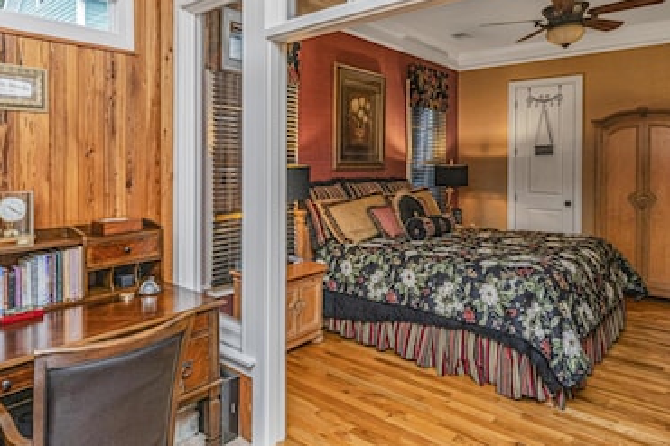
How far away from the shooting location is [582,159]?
5702 millimetres

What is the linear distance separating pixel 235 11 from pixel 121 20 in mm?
663

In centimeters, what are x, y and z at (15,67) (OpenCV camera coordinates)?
(-158, -77, 228)

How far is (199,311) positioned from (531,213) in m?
4.85

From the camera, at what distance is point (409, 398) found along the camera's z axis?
10.2 feet

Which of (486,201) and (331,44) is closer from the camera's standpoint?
(331,44)

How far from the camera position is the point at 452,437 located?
2.69 metres

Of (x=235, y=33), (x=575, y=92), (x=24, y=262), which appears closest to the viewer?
(x=24, y=262)

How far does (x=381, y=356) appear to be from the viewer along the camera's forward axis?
3.71m

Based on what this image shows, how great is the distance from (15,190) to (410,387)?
2526mm

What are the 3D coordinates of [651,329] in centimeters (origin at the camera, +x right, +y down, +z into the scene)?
(262, 85, 433)

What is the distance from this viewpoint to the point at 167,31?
9.30 ft

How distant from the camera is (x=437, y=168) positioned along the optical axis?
5644mm

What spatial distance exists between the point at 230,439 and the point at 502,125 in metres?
5.07

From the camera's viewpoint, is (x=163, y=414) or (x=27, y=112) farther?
(x=27, y=112)

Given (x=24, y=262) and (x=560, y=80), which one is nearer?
(x=24, y=262)

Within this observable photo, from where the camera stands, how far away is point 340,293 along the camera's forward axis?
395 cm

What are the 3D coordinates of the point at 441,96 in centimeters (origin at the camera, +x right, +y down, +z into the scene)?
(132, -160, 603)

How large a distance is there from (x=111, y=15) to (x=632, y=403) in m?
3.77

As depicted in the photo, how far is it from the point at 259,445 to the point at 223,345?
20.8 inches

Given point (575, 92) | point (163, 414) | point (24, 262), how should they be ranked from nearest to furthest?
point (163, 414) → point (24, 262) → point (575, 92)

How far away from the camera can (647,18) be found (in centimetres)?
493

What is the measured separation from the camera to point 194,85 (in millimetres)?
2843
